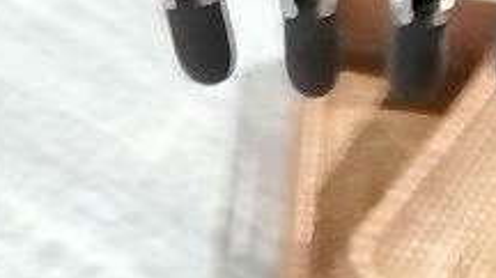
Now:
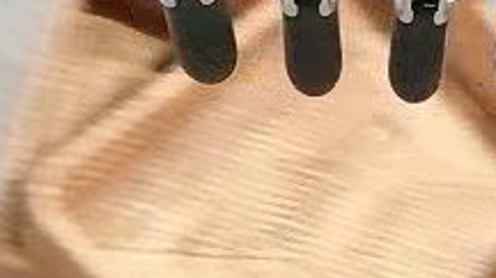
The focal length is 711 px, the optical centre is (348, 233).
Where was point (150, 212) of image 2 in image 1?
[425, 249]
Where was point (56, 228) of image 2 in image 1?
out of view
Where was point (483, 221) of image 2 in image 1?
out of view
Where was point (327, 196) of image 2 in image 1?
out of view
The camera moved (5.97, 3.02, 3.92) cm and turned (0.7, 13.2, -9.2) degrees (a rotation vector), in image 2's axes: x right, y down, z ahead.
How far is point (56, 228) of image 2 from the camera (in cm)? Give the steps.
Match in image 1: out of view, so can't triangulate
Depth ≈ 33.9 cm
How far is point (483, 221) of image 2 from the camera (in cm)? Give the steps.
Match in image 1: out of view, so can't triangulate
Depth ≈ 56.7 cm
